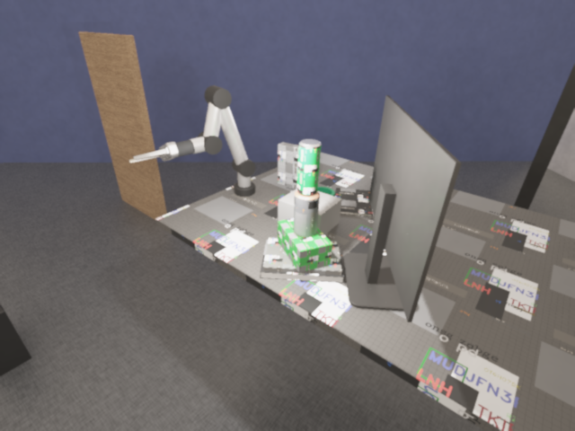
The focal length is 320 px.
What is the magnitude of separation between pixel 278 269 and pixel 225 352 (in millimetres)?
1008

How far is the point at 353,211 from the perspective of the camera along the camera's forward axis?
47.70 inches

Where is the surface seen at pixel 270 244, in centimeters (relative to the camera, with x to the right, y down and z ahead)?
(-5.0, 8.7, 97.1)

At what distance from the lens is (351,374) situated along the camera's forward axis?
1.579 metres

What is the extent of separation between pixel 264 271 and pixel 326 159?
3.207 ft

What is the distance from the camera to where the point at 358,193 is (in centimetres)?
134.4

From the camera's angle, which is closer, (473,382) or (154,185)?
(473,382)

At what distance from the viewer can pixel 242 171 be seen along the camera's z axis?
1.252m

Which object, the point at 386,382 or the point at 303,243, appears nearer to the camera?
the point at 303,243

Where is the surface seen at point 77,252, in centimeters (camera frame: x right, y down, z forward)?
(-152.3, 27.1, 235.5)

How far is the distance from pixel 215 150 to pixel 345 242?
0.563 m

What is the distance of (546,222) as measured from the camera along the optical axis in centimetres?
119.8

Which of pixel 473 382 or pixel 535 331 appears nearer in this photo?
pixel 473 382

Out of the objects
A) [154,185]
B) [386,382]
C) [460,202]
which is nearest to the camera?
[460,202]

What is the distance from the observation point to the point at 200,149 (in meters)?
1.142

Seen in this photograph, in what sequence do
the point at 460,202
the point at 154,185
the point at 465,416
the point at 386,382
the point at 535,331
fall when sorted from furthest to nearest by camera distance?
the point at 154,185 → the point at 386,382 → the point at 460,202 → the point at 535,331 → the point at 465,416

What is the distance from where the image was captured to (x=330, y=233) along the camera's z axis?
3.589 feet

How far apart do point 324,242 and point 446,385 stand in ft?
1.330

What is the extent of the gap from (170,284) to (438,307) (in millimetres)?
1726

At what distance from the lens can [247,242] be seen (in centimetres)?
103.7

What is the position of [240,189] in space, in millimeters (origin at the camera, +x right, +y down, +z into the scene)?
(-189, -106, 1298)

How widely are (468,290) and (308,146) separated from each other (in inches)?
22.80

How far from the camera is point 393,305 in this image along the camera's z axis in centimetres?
80.3
